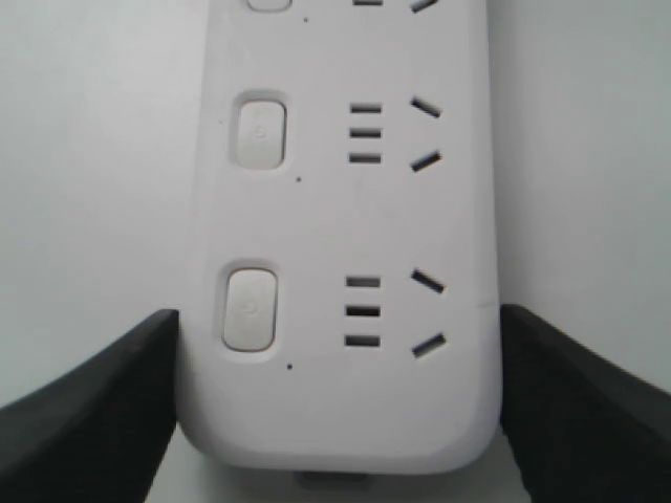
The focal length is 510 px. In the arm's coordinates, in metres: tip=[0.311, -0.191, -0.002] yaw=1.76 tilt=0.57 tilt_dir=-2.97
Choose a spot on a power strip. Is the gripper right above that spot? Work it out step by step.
Power strip: at (339, 351)
Going straight down, the gripper lands at: (338, 362)
Error right in the image ≈ -0.001 m
Error up in the image ≈ 0.004 m
Image right, in the arm's axes = (cos(yaw), sin(yaw)) = (cos(1.76), sin(1.76)) = (-0.188, 0.982)
Image up, in the arm's axes = (-sin(yaw), cos(yaw)) = (-0.982, -0.188)
Move = error right × image right + error up × image up = -0.001 × (-0.188, 0.982) + 0.004 × (-0.982, -0.188) = (-0.004, -0.002) m
New position = tip + move = (0.311, -0.191) + (-0.004, -0.002) = (0.307, -0.193) m
Length of the move = √((-0.004)² + (-0.002)²) = 0.004 m
Lined up (within 0.02 m)? 0.004 < 0.02, so yes
